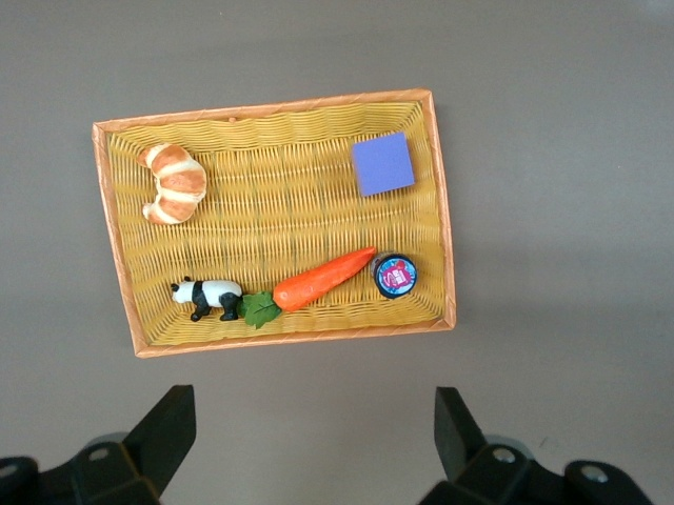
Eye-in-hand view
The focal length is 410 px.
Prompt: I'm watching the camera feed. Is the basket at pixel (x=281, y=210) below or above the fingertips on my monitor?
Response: above

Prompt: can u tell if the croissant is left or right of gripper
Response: left

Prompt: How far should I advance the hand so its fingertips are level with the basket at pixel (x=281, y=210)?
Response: 379 millimetres

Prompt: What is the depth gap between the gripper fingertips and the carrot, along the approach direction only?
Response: 348 millimetres

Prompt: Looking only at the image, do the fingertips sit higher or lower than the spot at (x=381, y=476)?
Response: higher

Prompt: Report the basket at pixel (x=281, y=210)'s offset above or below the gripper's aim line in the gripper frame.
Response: up: 90 millimetres

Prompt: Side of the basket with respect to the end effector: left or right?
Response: left

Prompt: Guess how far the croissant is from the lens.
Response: 482 millimetres

